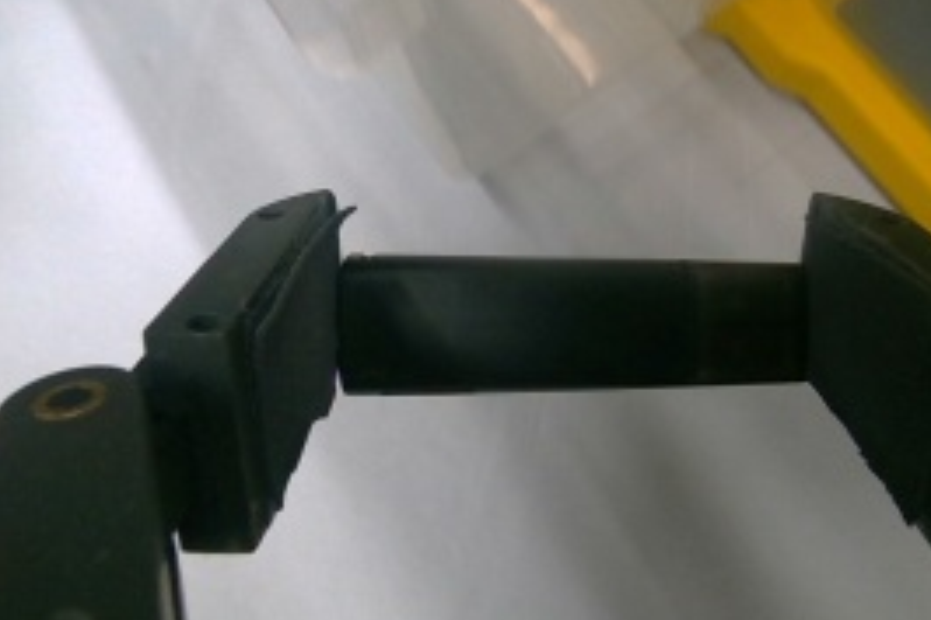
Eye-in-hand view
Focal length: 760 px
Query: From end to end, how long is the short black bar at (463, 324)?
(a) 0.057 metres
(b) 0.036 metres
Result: a
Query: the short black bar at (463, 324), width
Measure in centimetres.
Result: 1.5 centimetres
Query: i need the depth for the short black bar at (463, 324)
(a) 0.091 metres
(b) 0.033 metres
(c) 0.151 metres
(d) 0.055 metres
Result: a
